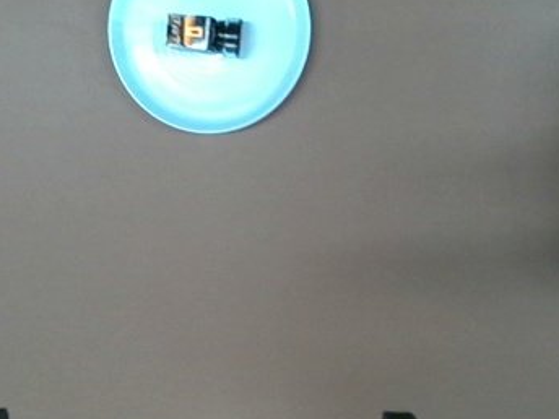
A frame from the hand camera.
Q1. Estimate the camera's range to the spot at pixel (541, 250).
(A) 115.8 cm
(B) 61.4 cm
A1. B

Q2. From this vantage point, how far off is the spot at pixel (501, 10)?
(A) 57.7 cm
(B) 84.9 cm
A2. A

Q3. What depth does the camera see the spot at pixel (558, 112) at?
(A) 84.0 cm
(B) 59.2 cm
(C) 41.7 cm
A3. B

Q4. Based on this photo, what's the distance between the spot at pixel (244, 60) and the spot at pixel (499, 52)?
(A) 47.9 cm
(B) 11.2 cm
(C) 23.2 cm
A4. C

